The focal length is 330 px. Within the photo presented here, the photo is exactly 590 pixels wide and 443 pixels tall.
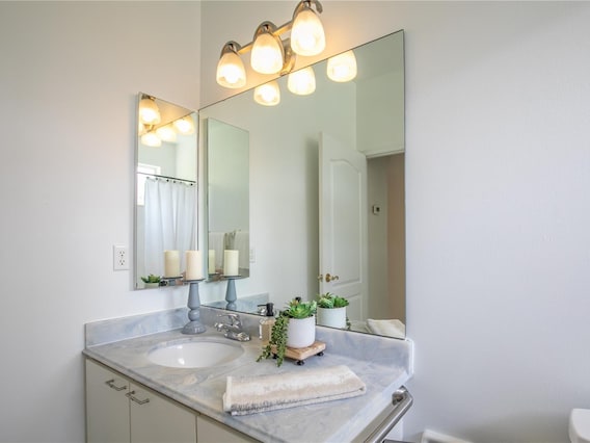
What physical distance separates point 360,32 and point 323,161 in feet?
1.63

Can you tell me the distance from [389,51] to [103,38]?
1214 mm

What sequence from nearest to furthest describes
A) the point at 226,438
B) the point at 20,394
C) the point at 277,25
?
the point at 226,438 → the point at 20,394 → the point at 277,25

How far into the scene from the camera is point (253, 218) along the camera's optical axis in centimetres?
162

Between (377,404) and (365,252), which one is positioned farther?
(365,252)

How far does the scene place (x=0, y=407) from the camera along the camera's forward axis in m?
1.17

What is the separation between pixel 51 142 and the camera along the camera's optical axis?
4.24ft

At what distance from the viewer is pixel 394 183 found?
3.77 ft

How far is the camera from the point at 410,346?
3.43 ft

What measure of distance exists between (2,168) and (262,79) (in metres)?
1.08

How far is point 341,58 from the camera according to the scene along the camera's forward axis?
1.27m

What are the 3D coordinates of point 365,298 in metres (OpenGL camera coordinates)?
(0.26, -0.29, -1.21)

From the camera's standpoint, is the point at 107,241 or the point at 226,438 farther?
the point at 107,241

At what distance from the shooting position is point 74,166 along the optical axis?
1.35 m

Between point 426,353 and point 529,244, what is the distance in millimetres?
443

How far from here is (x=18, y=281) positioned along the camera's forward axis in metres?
1.21

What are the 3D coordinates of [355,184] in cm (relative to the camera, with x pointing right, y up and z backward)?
(24, 15, -130)

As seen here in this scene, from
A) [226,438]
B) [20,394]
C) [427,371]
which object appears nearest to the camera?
[226,438]

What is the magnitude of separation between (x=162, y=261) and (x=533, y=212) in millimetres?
1484

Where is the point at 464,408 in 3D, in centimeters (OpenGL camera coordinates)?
(50, -55, -96)

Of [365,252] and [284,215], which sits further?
[284,215]

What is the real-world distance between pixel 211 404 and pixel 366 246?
0.73m

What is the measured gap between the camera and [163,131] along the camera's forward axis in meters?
1.64
